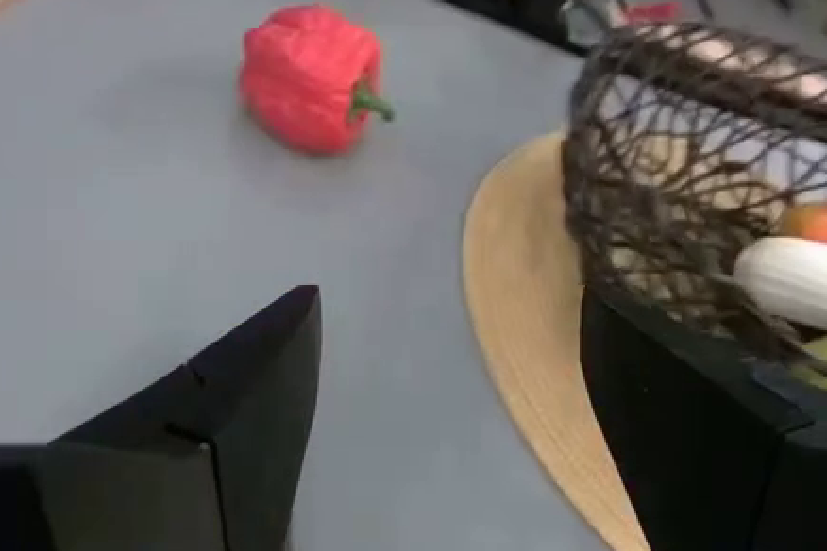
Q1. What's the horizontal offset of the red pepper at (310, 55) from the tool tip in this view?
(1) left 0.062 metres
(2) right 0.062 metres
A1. 1

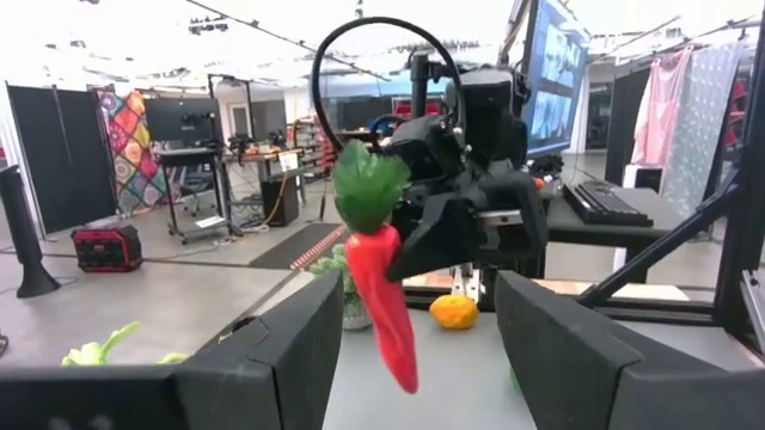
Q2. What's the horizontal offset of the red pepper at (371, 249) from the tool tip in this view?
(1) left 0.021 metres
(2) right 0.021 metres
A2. 1

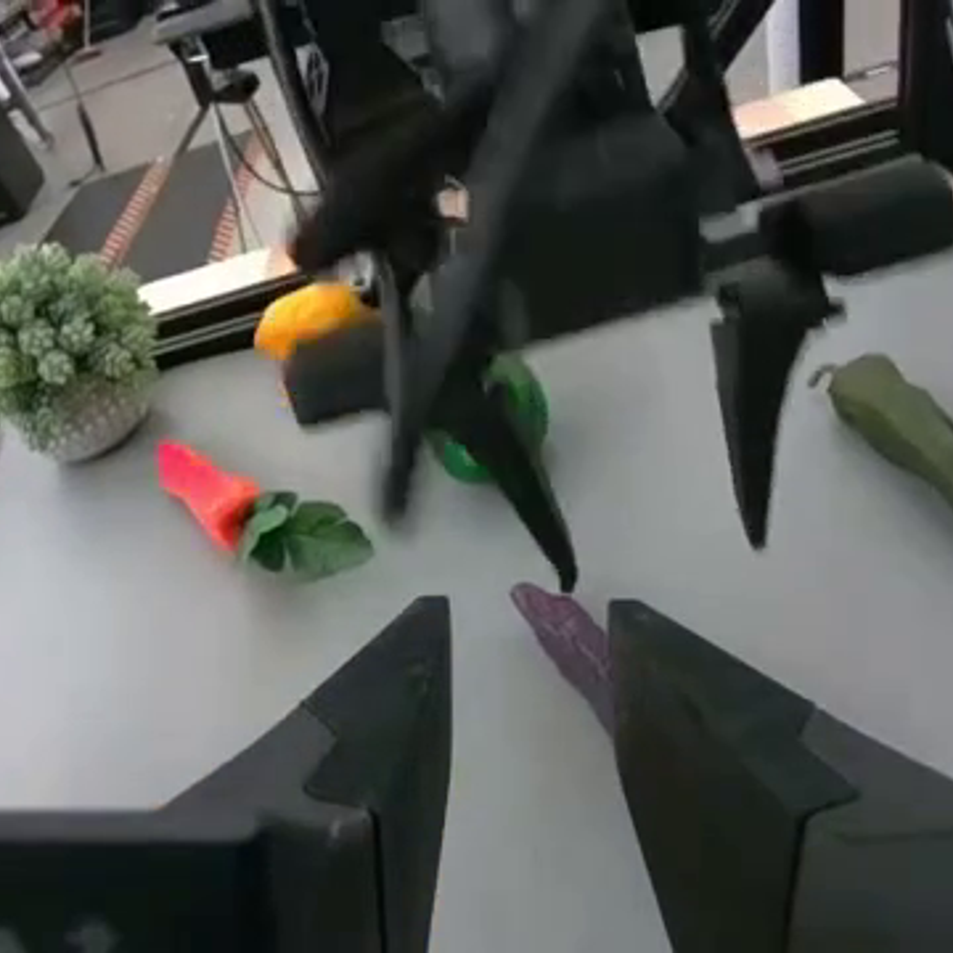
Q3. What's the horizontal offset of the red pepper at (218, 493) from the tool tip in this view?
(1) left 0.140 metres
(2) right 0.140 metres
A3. 1

